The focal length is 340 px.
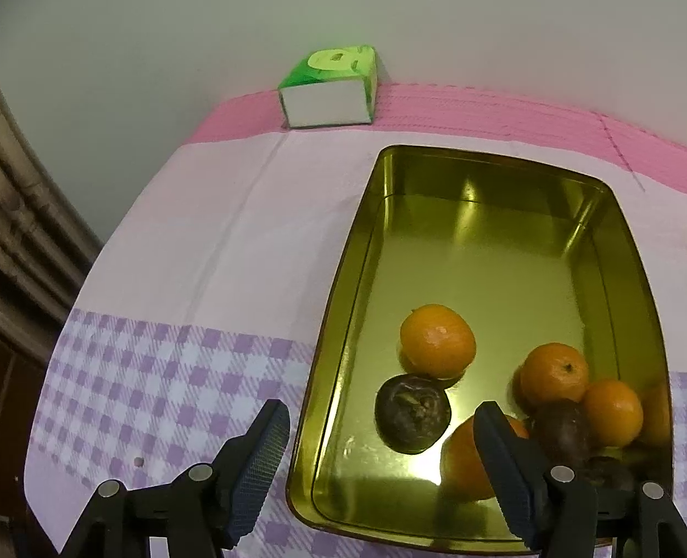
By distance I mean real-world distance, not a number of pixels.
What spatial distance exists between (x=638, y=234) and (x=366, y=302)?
25.4cm

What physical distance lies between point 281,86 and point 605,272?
348mm

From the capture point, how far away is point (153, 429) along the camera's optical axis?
178mm

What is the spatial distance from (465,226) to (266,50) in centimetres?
39.2

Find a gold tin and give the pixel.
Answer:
[362, 253]

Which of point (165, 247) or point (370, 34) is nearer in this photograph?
point (165, 247)

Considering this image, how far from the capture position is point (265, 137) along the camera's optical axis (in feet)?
1.178

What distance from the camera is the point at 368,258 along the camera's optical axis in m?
0.227

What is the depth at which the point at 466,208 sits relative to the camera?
246 millimetres

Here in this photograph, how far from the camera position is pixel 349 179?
28.7 cm

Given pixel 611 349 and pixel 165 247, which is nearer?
pixel 611 349

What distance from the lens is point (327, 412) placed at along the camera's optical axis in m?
0.168

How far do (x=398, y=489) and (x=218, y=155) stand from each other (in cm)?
37.0

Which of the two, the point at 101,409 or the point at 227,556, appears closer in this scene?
the point at 227,556

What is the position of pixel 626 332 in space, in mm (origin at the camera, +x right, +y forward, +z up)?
(173, 152, -28)

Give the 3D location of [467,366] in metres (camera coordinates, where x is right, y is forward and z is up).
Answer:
(0.062, 0.158, -0.044)

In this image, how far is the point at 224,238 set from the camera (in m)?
0.264

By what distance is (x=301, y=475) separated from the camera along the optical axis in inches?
4.94
